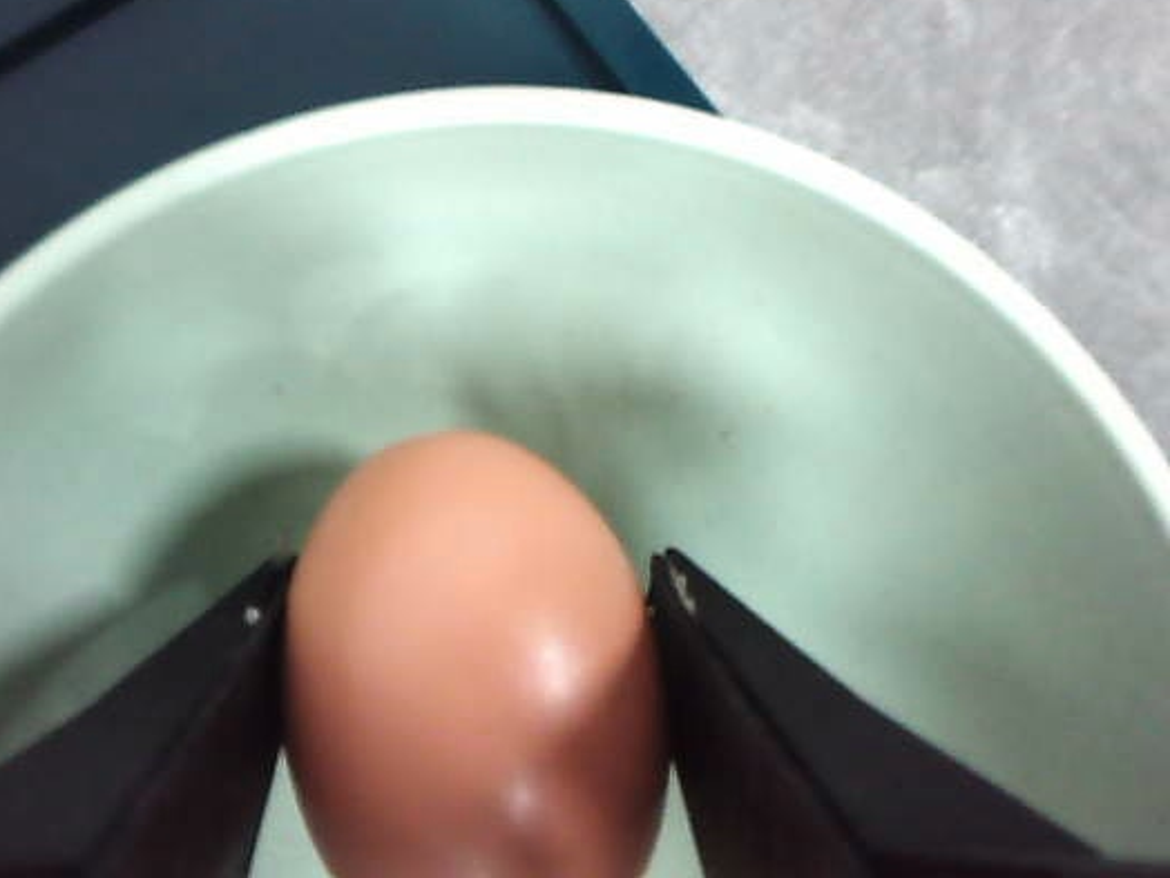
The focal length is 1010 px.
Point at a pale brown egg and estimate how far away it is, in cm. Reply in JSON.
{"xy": [478, 716], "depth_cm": 9.9}
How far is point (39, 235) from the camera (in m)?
0.150
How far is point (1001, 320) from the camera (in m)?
0.101
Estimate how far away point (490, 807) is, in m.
0.097
